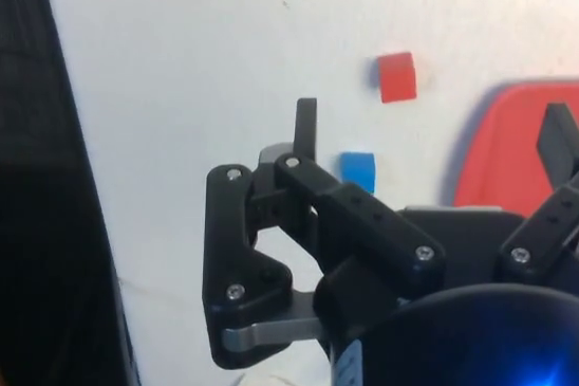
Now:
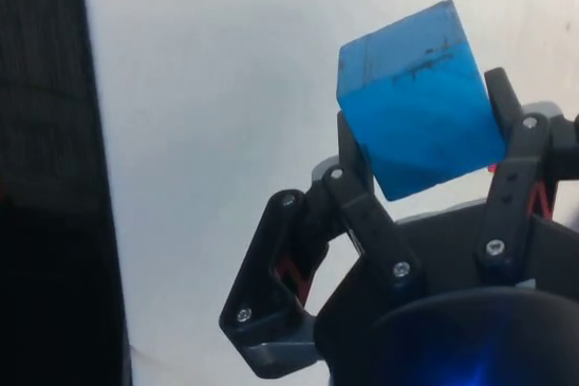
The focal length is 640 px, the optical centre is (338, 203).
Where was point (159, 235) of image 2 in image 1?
[131, 182]
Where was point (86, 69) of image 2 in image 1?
[50, 32]
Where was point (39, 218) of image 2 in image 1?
[20, 177]
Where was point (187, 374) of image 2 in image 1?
[168, 296]
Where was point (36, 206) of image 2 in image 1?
[16, 166]
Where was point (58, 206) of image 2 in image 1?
[37, 164]
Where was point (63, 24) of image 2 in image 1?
out of view
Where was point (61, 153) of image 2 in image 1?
[35, 114]
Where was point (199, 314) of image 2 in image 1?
[172, 245]
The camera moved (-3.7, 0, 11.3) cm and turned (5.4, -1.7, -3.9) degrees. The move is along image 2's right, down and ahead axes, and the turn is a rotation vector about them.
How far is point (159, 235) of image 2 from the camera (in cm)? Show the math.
In image 1: (131, 182)
Lens distortion: small
Corrected for the turn = (131, 182) rotated by (-5.4, 1.7, 3.9) degrees = (152, 229)
Parallax in x = 152 − 159 = -7 px, too small to triangulate
Depth by eye ≈ 50.0 cm
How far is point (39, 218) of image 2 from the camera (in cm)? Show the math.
In image 1: (20, 177)
Lens distortion: small
Corrected for the turn = (20, 177) rotated by (-5.4, 1.7, 3.9) degrees = (44, 217)
Parallax in x = 44 − 39 = 5 px, too small to triangulate
Depth by eye ≈ 148.7 cm
